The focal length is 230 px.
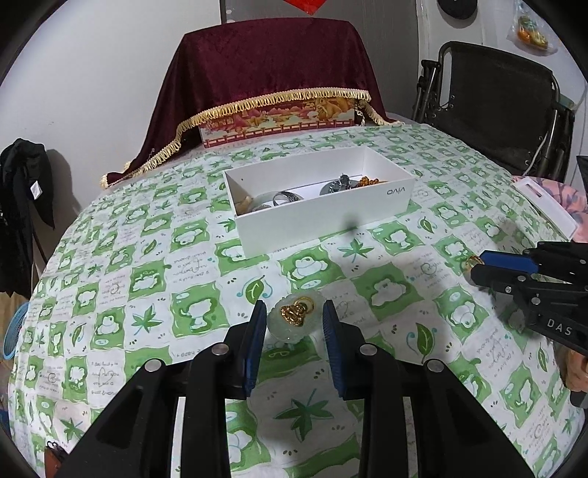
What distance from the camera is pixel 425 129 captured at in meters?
0.516

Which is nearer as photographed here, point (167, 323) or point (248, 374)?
point (248, 374)

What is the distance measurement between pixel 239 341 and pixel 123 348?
12.6 centimetres

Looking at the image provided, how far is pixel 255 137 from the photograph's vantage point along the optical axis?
50.1cm

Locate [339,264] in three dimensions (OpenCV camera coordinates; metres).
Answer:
(0.037, 0.012, 0.184)

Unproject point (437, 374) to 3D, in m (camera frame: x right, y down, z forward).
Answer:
(0.049, 0.043, 0.057)

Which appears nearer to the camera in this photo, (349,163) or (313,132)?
(349,163)

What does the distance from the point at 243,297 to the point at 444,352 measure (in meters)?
0.152

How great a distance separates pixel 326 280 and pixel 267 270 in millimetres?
48

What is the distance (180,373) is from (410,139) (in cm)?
56.9

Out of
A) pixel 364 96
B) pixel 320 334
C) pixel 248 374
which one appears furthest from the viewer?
pixel 364 96

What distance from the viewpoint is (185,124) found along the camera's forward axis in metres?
0.454

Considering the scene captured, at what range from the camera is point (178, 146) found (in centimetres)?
44.4

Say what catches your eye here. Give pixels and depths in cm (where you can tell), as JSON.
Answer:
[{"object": "white card", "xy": [544, 210]}, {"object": "green-and-white tablecloth", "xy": [184, 272], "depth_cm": 18.4}, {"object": "black folding chair", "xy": [493, 107]}, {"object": "decorated box", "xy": [279, 123], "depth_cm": 49.3}, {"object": "white open box", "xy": [323, 217], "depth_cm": 19.6}]

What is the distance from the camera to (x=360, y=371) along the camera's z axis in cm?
6.9

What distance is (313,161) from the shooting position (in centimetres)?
25.7

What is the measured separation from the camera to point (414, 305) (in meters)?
0.149

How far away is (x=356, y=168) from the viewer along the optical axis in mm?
283
